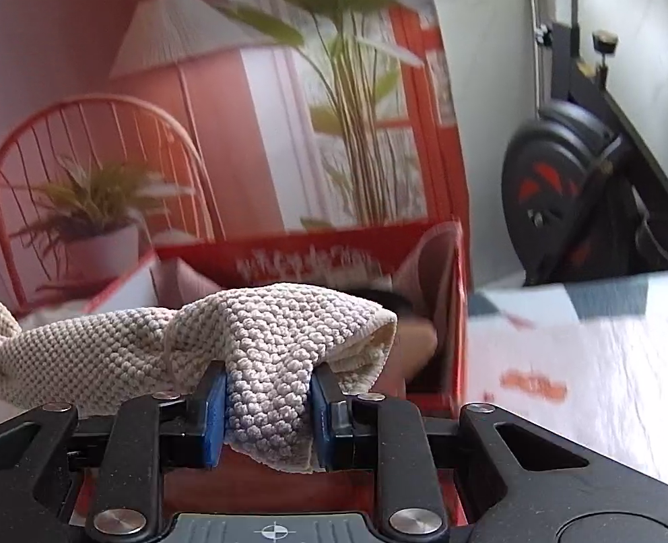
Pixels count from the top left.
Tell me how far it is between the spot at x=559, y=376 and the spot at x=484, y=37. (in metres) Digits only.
1.121
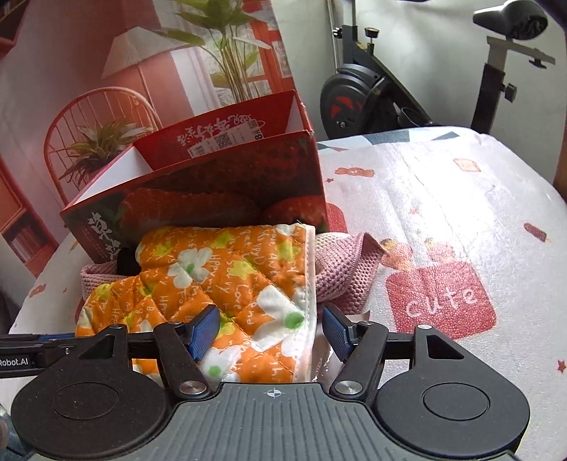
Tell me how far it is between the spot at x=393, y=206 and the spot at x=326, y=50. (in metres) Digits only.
1.274
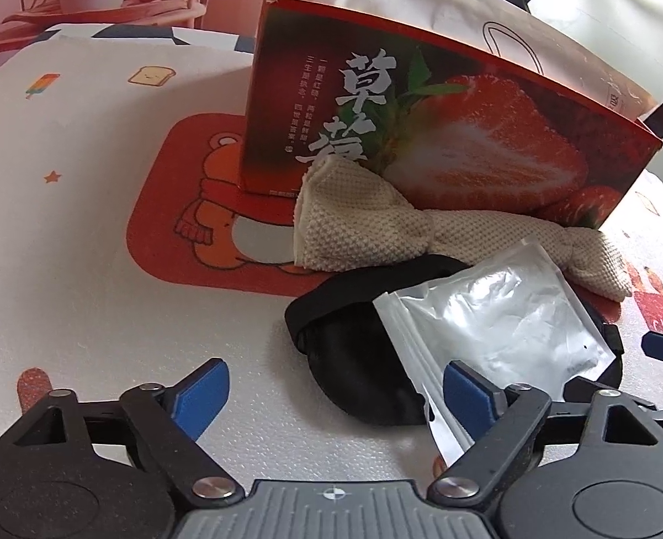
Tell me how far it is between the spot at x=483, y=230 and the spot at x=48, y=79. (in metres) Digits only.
0.418
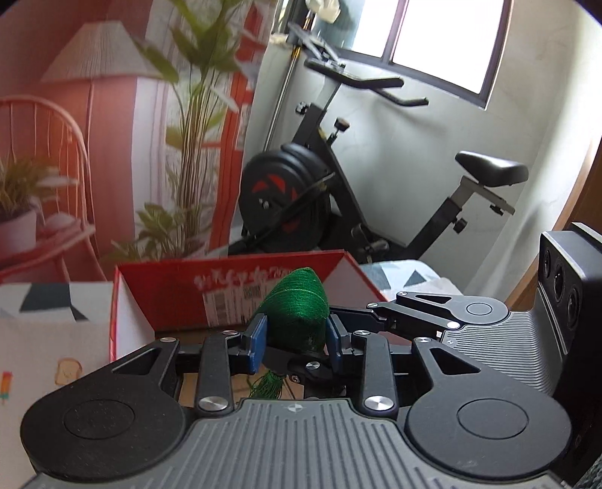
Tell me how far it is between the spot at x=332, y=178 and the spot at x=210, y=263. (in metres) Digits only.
0.760
